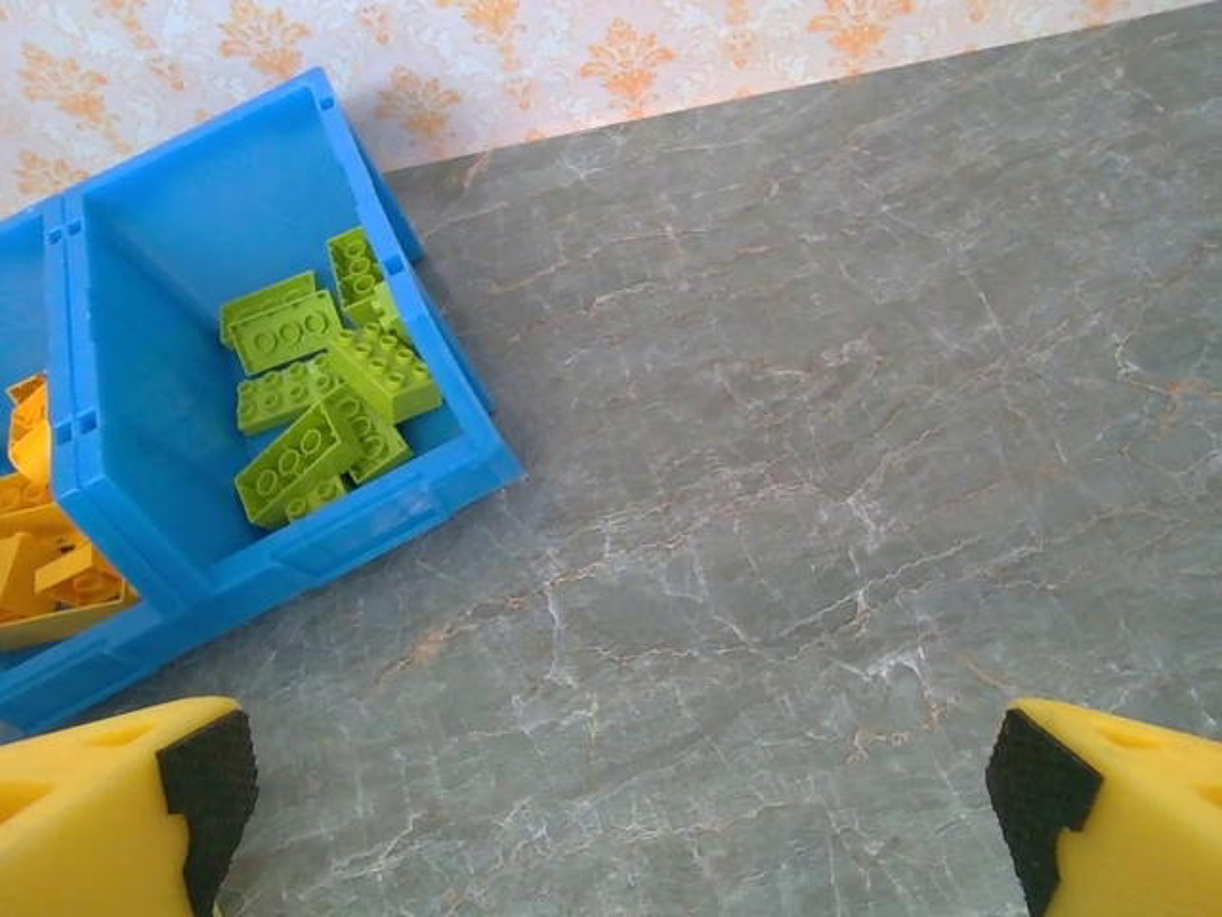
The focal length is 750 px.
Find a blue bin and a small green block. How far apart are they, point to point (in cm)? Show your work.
Blue bin: pixel (231, 209), depth ≈ 42.6 cm
Small green block: pixel (294, 329), depth ≈ 44.1 cm
Offset in the image plane ≈ 7.3 cm
Depth offset = 44.1 − 42.6 = 1.5 cm
Total distance = √(offset in the image plane² + depth offset²) = √(7.3² + 1.5²) = 7.5 cm
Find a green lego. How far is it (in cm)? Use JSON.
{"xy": [371, 358], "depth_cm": 40.1}
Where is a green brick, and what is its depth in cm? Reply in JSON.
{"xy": [384, 447], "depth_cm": 38.9}
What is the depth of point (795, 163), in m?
0.450
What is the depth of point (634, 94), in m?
0.490
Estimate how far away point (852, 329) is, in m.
0.385
